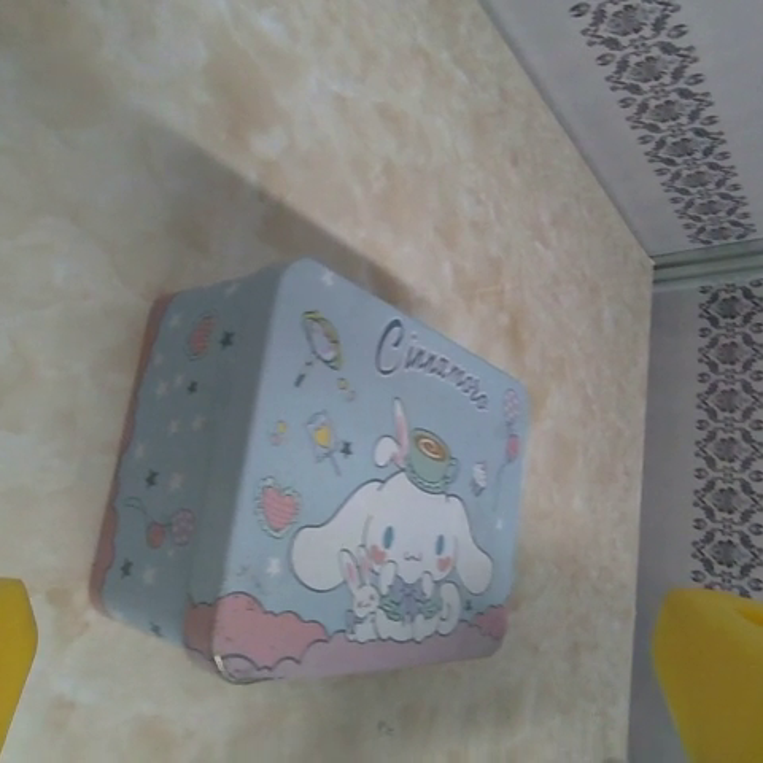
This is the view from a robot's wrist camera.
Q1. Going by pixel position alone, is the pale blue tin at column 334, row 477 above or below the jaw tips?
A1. above

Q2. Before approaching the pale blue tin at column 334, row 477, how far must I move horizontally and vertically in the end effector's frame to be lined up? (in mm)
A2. left 3 millimetres and down 45 millimetres

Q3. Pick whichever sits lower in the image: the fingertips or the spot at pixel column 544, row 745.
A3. the spot at pixel column 544, row 745

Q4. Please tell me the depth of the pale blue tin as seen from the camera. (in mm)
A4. 205 millimetres

